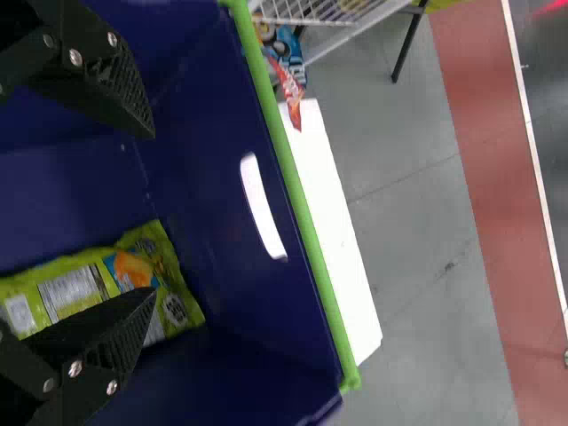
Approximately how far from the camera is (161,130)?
17.57 inches

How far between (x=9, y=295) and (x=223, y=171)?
0.936 feet

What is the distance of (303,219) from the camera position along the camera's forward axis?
1.010 feet

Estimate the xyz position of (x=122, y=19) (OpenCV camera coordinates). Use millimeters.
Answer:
(-128, -149, 269)

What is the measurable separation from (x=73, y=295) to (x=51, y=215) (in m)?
0.111

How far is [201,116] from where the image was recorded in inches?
14.61

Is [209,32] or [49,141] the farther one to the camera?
[49,141]

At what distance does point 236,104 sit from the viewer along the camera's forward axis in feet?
1.054

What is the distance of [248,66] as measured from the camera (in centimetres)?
29.9

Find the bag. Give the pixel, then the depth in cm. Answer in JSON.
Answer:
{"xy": [76, 289], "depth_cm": 42.6}

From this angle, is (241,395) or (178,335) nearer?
(241,395)

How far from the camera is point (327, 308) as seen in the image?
31.9 centimetres

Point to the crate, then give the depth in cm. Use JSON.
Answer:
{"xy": [204, 115], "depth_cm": 36.6}

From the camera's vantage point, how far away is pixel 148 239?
50.8 cm

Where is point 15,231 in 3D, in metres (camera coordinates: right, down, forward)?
(-0.336, 0.025, 0.427)

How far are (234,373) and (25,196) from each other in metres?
0.340

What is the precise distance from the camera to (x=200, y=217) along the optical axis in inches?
17.51

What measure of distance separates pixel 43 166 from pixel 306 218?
14.51 inches
